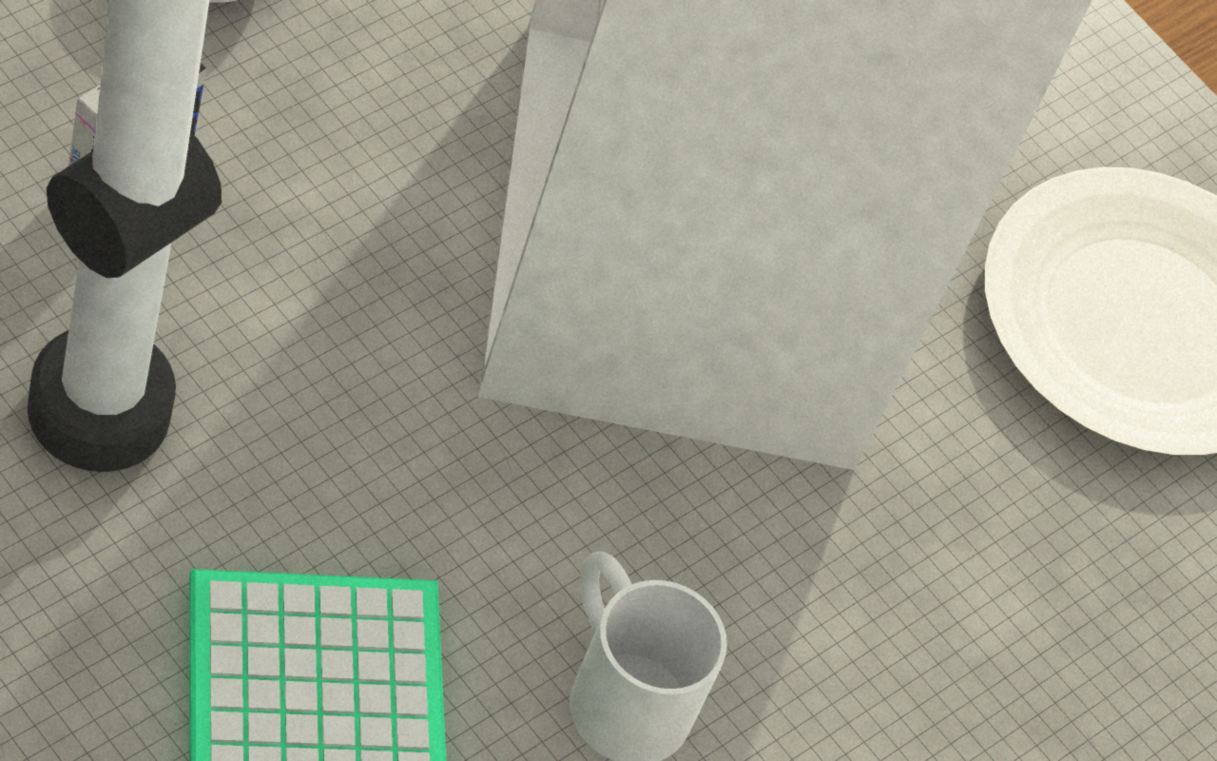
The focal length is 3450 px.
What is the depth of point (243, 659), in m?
1.769
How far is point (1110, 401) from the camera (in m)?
1.984
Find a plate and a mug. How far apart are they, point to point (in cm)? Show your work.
Plate: at (1114, 303), depth ≈ 203.1 cm
Mug: at (653, 653), depth ≈ 182.6 cm
Difference in the image plane ≈ 33.3 cm
Depth difference = 203.1 - 182.6 = 20.5 cm
Total distance = √(difference in the image plane² + depth difference²) = √(33.3² + 20.5²) = 39.1 cm
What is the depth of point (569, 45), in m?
2.047
